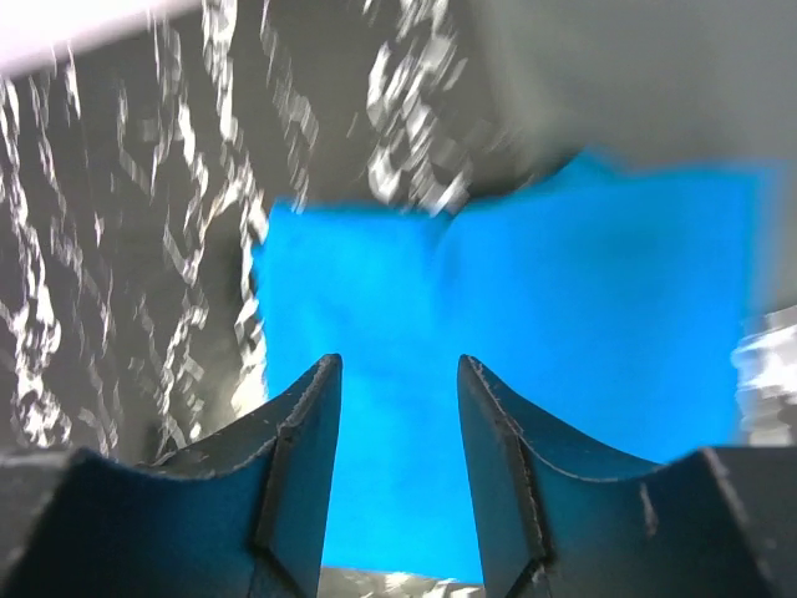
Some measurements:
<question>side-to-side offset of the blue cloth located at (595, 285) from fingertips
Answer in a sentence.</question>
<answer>Lining my fingers up with the blue cloth located at (595, 285) takes a sideways move of 8.6 cm to the right.</answer>
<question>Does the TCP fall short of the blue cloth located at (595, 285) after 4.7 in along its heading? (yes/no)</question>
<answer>No</answer>
